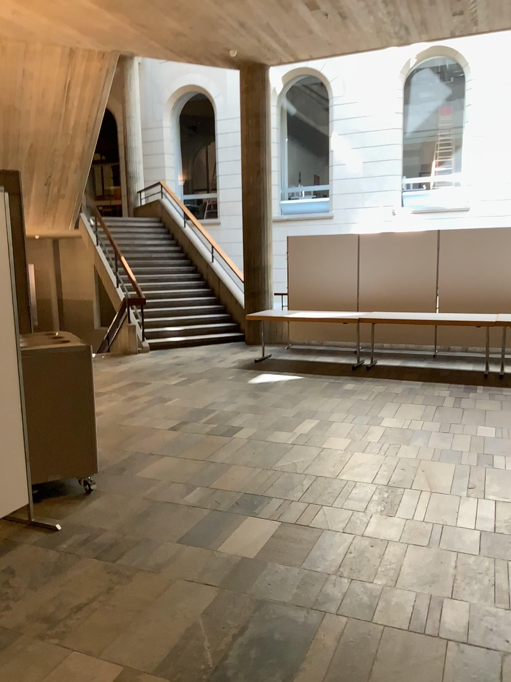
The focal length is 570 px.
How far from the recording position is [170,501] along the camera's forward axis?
12.0ft

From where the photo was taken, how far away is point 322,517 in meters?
3.40

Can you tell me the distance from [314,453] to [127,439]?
1.63 meters

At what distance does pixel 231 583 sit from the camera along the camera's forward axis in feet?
8.88

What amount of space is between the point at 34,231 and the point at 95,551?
296 cm

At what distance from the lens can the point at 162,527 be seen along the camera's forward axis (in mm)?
3303

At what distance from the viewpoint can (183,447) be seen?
15.4ft

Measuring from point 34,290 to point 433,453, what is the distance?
11.9 feet

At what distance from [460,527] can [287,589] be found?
3.80ft

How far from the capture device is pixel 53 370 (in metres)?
3.64

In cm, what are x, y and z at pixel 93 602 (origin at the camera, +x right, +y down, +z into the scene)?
(-74, 122, 259)

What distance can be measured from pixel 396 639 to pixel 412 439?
2526 mm

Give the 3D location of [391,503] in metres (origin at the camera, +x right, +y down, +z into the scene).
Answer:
(0.86, 1.06, 3.55)

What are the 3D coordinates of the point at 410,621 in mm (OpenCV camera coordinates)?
(659, 1217, 2406)

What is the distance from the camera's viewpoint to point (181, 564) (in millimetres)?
2887

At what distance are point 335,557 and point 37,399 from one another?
1997 mm

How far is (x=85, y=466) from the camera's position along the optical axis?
389 cm

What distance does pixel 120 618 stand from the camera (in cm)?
247
